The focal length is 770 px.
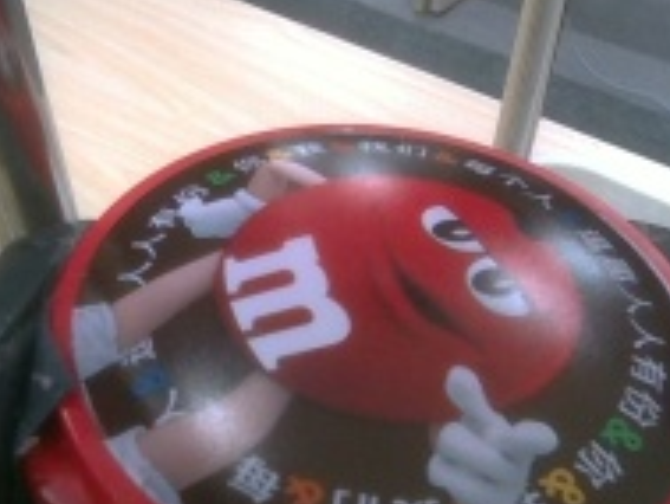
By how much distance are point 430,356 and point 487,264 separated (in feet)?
0.05

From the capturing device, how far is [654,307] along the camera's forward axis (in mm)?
83

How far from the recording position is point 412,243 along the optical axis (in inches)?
3.34

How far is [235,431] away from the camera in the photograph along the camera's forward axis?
0.221 ft

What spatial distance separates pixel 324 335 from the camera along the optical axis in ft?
0.25

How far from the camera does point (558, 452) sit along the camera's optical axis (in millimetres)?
69

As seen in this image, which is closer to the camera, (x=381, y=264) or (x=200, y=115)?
(x=381, y=264)

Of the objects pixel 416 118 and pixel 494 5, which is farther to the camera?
pixel 494 5

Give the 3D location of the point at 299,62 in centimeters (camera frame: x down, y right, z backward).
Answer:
(-11.1, -2.1, -44.4)

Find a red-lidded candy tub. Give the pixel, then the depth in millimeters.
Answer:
(381, 338), 75 millimeters

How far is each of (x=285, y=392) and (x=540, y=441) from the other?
0.02 m

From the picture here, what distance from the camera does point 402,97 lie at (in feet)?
1.39

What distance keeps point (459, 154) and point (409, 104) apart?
1.074 ft

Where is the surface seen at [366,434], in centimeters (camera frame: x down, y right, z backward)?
(1.6, 0.3, -6.8)

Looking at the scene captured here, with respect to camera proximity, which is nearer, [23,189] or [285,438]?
[285,438]

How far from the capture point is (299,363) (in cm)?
7.3

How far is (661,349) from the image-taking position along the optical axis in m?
0.08

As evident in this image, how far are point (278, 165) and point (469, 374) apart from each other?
0.04 metres
